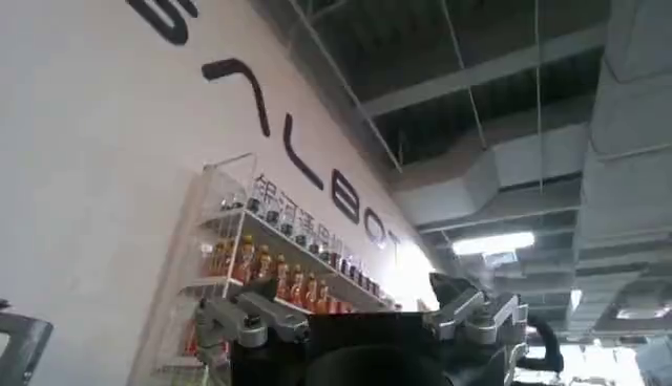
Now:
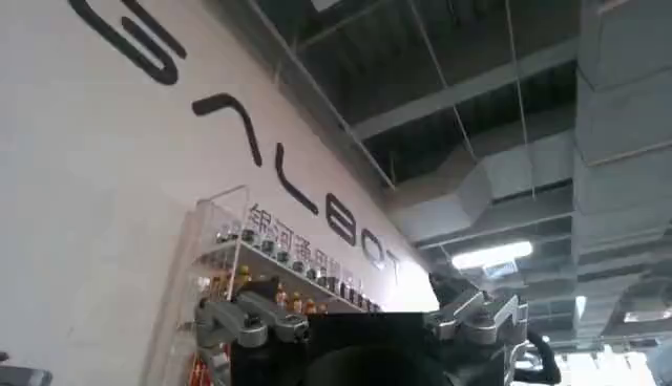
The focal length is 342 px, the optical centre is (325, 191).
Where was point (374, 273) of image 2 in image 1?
[374, 251]
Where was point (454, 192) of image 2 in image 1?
[460, 178]
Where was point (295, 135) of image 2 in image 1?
[305, 107]
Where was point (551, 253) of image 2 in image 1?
[552, 245]
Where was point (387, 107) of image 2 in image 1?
[401, 85]
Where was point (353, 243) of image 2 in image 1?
[356, 221]
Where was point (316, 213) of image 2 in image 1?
[321, 188]
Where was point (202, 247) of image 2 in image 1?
[206, 213]
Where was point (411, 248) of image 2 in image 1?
[412, 230]
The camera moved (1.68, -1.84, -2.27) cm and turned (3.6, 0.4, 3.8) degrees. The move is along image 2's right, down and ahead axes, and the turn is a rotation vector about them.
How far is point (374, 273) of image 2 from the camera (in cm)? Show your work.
Match in image 1: (374, 251)
Lens distortion: small
Corrected for the turn = (374, 251) rotated by (-3.6, -0.4, -3.8) degrees = (377, 270)
Disparity in x = 377 − 374 = 3 px, too small to triangulate
Estimated depth ≈ 240.6 cm
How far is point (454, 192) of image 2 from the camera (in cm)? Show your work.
Match in image 1: (460, 178)
Lens distortion: small
Corrected for the turn = (460, 178) rotated by (-3.6, -0.4, -3.8) degrees = (457, 191)
Disparity in x = 457 − 454 = 3 px, too small to triangulate
Estimated depth ≈ 265.3 cm
